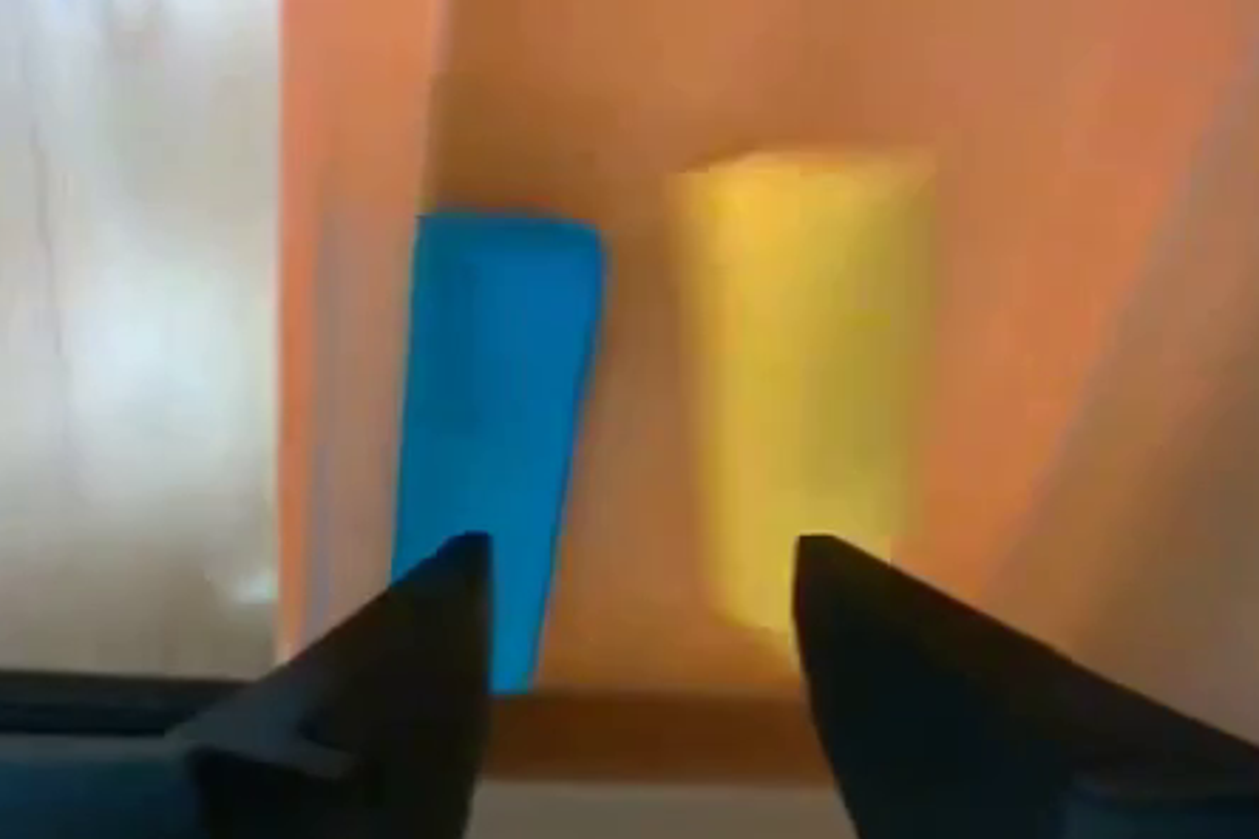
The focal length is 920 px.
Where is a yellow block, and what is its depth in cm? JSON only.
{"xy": [801, 225], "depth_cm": 12.2}
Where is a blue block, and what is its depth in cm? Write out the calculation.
Location: (506, 267)
Edges: (403, 444), (570, 457)
Apparent size = √((570 - 403)² + (457 - 444)²) = 168 px
Physical size ≈ 2.1 cm
Depth = focal length · physical size / apparent size = 920 · 2.1 / 168 = 11.5 cm
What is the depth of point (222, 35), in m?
0.106
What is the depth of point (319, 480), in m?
0.137
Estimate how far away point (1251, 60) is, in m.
0.118
